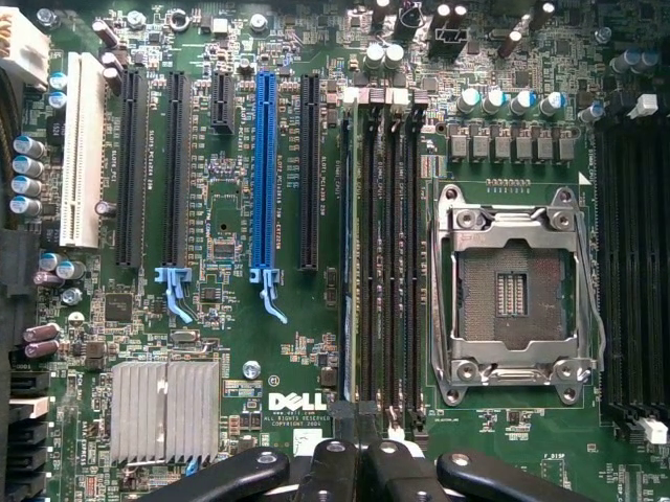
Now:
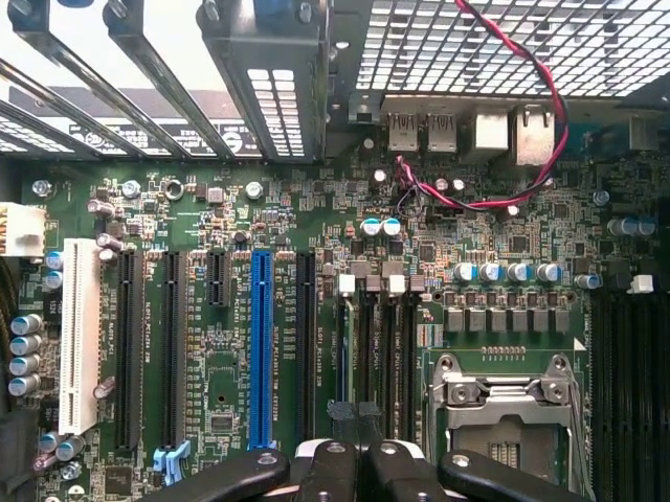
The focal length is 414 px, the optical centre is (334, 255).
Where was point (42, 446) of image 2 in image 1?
[43, 263]
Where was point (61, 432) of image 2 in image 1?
[62, 243]
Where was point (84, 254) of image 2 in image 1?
[88, 69]
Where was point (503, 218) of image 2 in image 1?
[505, 53]
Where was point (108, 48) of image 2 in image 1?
out of view
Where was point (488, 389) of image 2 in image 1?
[493, 217]
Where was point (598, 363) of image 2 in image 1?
[603, 197]
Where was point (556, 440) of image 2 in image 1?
[562, 272]
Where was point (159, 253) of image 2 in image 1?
[164, 82]
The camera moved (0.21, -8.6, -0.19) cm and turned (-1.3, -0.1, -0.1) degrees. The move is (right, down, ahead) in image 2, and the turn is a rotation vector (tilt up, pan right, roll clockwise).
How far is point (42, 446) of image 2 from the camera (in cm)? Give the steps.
Same point in image 1: (43, 263)
Lens distortion: small
Corrected for the turn = (43, 263) rotated by (1.3, 0.1, 0.1) degrees = (44, 253)
Parallax in y = 253 - 446 = -193 px
Pixels from centre = 253 - 255 = -2 px
Depth = (focal length * move down - pixels from centre * move ahead) / parallax = (414 * (-8.6) - (-2) * (-0.19)) / (-193) = (-3560.4 - 0.38) / (-193) = -3560.78 / (-193) = 18.4 cm
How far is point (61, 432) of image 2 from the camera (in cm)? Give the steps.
Same point in image 1: (62, 243)
Lens distortion: small
Corrected for the turn = (62, 243) rotated by (1.3, 0.1, 0.1) degrees = (63, 233)
Parallax in y = 233 - 432 = -199 px
Pixels from centre = 233 - 255 = -22 px
Depth = (focal length * move down - pixels from centre * move ahead) / parallax = (414 * (-8.6) - (-22) * (-0.19)) / (-199) = (-3560.4 - 4.18) / (-199) = -3564.58 / (-199) = 17.9 cm
